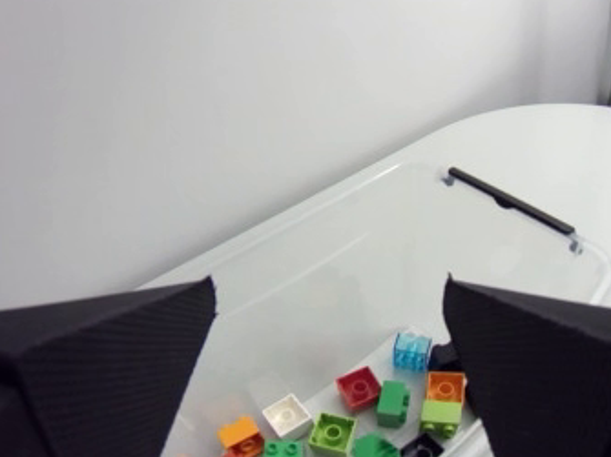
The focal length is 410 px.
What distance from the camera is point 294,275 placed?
0.291 m

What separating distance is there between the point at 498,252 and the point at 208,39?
1.204 ft

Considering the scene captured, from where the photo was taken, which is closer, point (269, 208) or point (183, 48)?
point (183, 48)

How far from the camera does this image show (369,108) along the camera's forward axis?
2.009 ft

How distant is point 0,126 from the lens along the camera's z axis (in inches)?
12.88

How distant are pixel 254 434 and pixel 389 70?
1.750 ft

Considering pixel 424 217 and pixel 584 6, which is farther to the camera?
pixel 584 6

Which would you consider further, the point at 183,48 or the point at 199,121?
the point at 199,121

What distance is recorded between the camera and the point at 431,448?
0.287 meters

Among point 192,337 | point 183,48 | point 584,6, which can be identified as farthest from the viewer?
point 584,6

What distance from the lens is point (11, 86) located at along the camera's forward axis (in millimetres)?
316

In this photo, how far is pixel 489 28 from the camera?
68.9 centimetres

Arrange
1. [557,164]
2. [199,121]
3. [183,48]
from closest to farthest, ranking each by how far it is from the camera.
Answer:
[183,48] < [199,121] < [557,164]

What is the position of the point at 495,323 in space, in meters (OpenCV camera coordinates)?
(0.040, 0.021, 0.081)

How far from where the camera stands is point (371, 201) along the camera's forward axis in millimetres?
304

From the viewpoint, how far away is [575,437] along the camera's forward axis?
0.162ft

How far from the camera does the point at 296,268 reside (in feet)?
0.948

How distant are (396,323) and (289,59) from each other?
34.1cm

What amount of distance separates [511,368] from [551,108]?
2.801 ft

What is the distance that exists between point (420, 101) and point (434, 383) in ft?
1.648

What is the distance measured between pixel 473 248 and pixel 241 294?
174 millimetres

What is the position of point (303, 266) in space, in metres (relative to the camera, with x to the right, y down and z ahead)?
(-0.001, 0.027, 0.293)

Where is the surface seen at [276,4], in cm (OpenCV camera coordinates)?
(-3.8, -26.5, 44.0)
